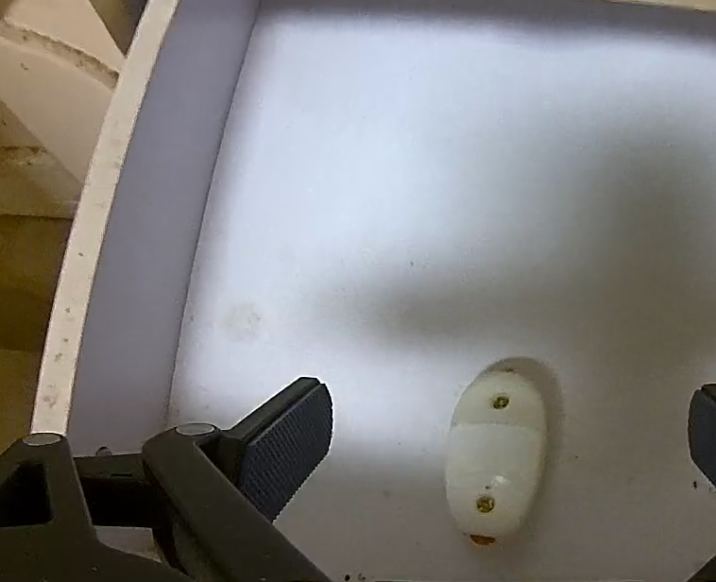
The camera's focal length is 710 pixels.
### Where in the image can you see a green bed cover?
I can't spot any green bed cover.

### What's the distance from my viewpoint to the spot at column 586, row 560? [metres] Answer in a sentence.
It's 0.212 meters away.

